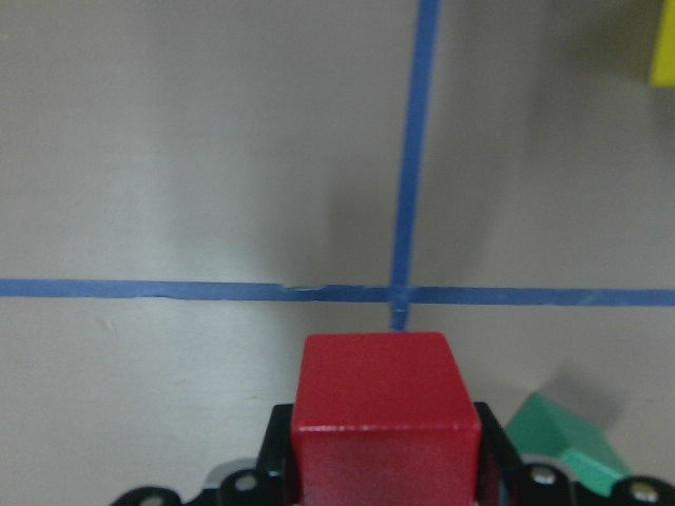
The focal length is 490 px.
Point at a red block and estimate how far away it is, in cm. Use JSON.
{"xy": [385, 431], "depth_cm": 12.9}
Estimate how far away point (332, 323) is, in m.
0.266
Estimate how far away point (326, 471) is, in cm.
13.2
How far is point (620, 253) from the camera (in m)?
0.257
